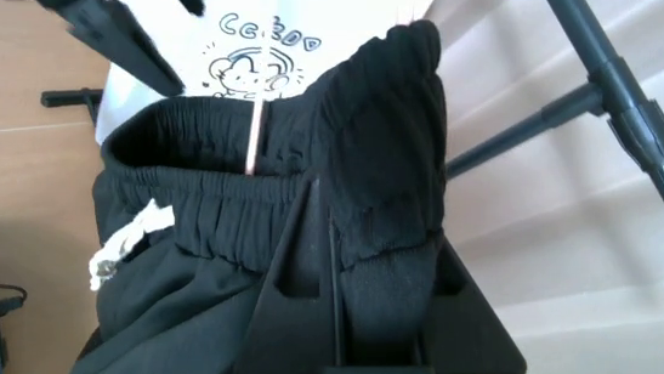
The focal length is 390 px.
Let me know the depth of point (68, 199). In mm, please. No need to be exact. Use a full sentence.

The depth of point (68, 199) is 1119 mm.

Let me know the depth of point (657, 146). In mm, please. No need to be exact. Use a full sentence.

The depth of point (657, 146) is 300 mm.

Let me know the depth of point (646, 134). In mm, please. No need to be exact. Use a full sentence.

The depth of point (646, 134) is 301 mm.

Let me know the depth of point (4, 102). In mm, please. No need to be exact. Use a full sentence.

The depth of point (4, 102) is 1124 mm.

Let me know the depth of point (363, 27). In mm, please. No need to be exact. Use a full sentence.

The depth of point (363, 27) is 656 mm.

Let me know the depth of point (582, 266). In mm, please. No need to be exact. Use a full sentence.

The depth of point (582, 266) is 603 mm.

Could you check if point (582, 222) is closer to the camera than 800 mm? Return a boolean.

True

What's the 3D distance point (646, 134) to point (4, 102)? In mm, please. No need to be exact. Use a full sentence.

In the real scene, point (646, 134) and point (4, 102) are separated by 1462 mm, point to point.

